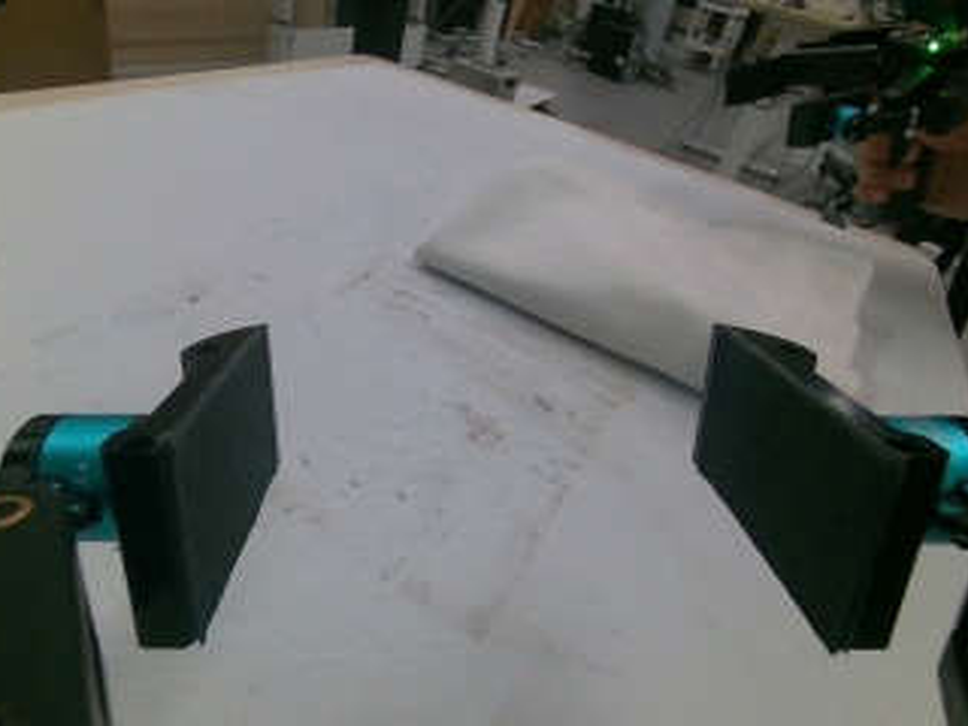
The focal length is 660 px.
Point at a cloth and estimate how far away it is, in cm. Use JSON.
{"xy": [630, 273], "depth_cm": 28.2}
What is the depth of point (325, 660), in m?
0.146
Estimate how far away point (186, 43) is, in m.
2.520
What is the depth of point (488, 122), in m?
0.546
